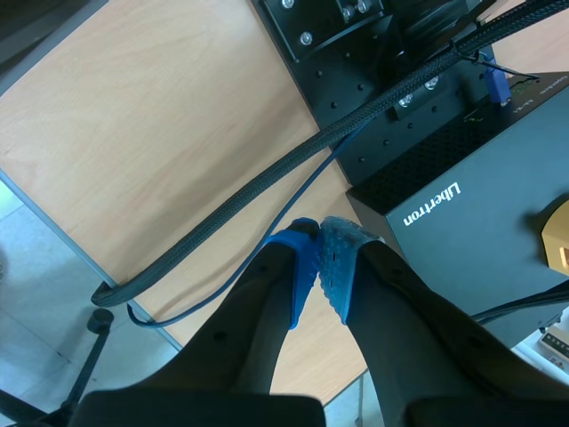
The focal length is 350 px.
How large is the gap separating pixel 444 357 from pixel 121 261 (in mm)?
307

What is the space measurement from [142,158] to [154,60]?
0.257 feet

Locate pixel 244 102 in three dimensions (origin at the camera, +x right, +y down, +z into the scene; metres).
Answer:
(-0.037, -0.102, 0.302)

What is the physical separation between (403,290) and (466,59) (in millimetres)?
222

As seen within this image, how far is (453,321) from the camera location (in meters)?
0.074

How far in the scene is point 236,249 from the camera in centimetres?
34.2

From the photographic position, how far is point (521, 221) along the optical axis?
0.331 m

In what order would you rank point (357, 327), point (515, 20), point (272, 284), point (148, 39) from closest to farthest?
1. point (272, 284)
2. point (357, 327)
3. point (515, 20)
4. point (148, 39)

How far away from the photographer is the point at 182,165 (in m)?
0.304

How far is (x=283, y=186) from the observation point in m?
0.334

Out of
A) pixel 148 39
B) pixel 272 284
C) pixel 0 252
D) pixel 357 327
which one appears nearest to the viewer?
pixel 272 284

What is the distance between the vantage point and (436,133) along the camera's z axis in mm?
347

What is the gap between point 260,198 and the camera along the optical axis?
1.089ft

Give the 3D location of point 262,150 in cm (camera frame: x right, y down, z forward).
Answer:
(-2.3, -6.4, 31.9)

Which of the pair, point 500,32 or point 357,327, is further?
point 500,32

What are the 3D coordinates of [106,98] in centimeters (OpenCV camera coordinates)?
(-14.2, -9.6, 27.2)

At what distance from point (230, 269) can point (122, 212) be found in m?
0.113

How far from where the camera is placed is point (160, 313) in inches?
13.47

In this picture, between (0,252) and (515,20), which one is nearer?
(515,20)

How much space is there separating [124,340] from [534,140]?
3.950 ft

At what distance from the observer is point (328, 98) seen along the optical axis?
1.033ft

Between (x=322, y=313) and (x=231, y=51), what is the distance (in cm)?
28.1

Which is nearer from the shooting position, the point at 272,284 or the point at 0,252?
the point at 272,284
